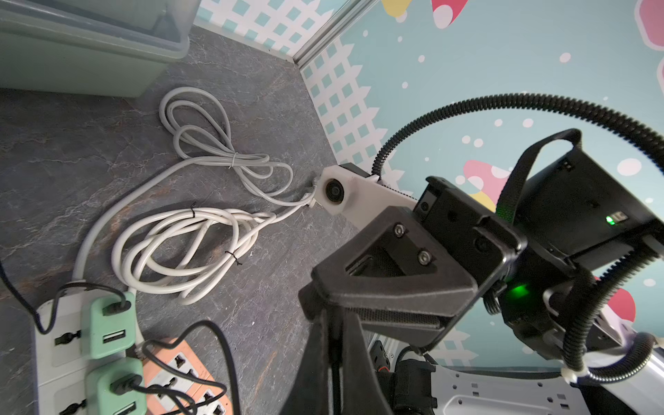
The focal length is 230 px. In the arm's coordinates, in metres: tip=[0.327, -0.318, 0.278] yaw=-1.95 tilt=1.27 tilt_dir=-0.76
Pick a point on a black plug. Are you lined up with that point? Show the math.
Black plug: at (121, 386)
Where the gripper would land if it went straight down: (147, 359)
Error right in the image ~ -0.025 m
Error up in the image ~ -0.018 m
Image right, in the arm's axes = (cos(yaw), sin(yaw)) = (cos(-1.95), sin(-1.95)) = (-0.370, -0.929)
Image up, in the arm's axes = (-sin(yaw), cos(yaw)) = (0.929, -0.370)
Move = error right * image right + error up * image up = -0.025 * (-0.370, -0.929) + (-0.018) * (0.929, -0.370) = (-0.007, 0.030) m
New position = tip + move = (0.327, -0.318) + (-0.007, 0.030) = (0.320, -0.288) m
Length of the move = sqrt((-0.007)**2 + 0.030**2) = 0.031 m
Lined up (within 0.02 m)? 0.031 >= 0.02, so no
